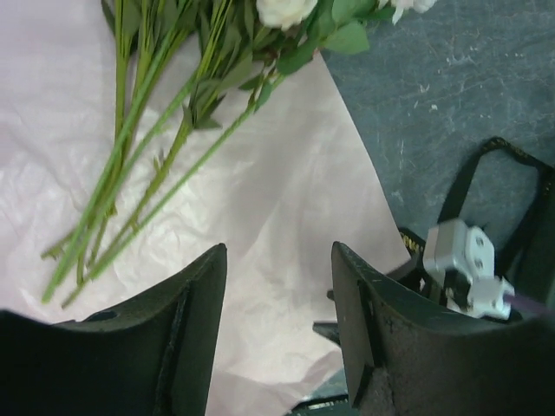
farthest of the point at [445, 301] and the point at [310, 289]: The point at [310, 289]
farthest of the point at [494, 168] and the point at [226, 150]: The point at [494, 168]
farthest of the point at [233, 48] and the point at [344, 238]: The point at [344, 238]
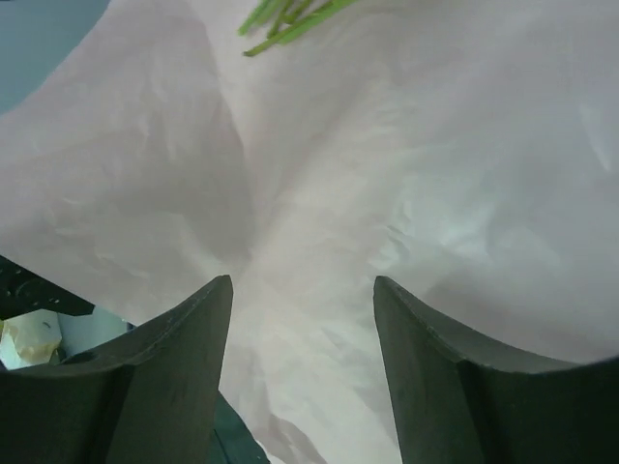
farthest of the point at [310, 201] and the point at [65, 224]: The point at [65, 224]
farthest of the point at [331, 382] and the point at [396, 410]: The point at [331, 382]
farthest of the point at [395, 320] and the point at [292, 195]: The point at [292, 195]
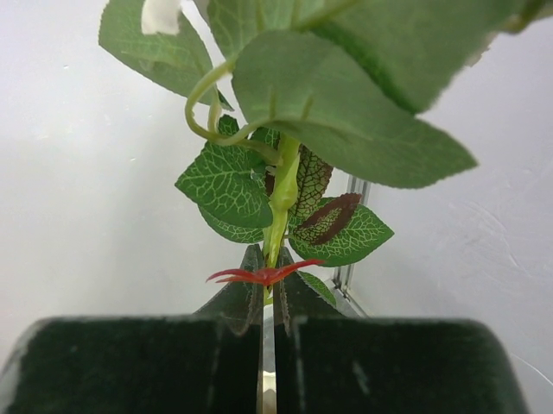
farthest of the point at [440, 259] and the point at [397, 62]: The point at [440, 259]
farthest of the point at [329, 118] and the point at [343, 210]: The point at [343, 210]
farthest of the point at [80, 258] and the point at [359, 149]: The point at [80, 258]
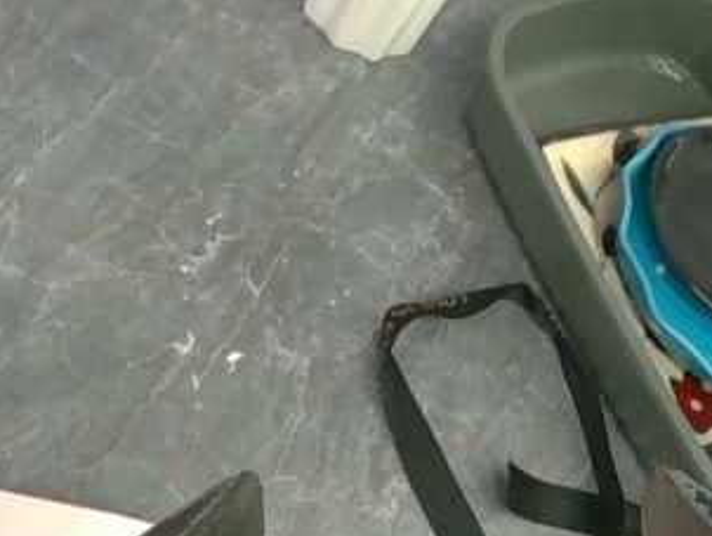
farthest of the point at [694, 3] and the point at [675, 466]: The point at [694, 3]
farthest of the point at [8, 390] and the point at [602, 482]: The point at [602, 482]
